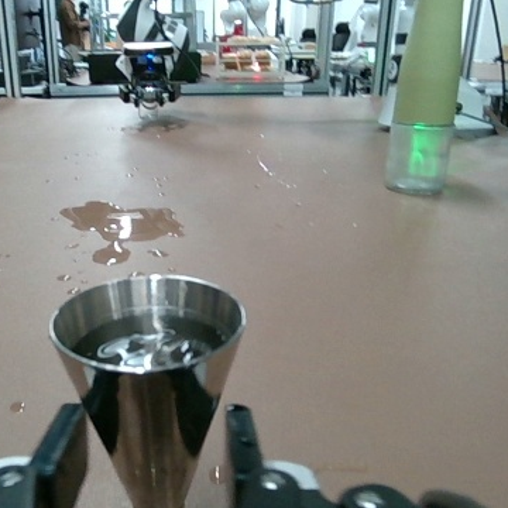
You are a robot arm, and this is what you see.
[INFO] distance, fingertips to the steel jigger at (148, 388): 6.4 cm
